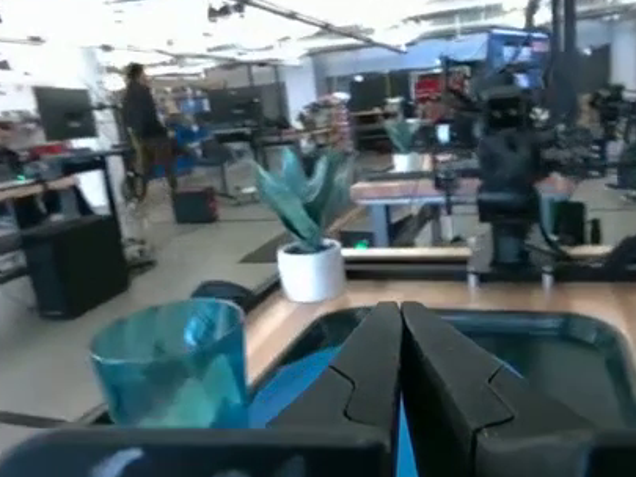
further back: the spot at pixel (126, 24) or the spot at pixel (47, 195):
The spot at pixel (126, 24).
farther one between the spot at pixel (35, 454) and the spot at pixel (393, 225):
The spot at pixel (393, 225).
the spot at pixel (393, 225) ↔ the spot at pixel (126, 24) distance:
15.3 ft.
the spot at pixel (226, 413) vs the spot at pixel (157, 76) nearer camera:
The spot at pixel (226, 413).
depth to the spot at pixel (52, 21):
17.2 ft.
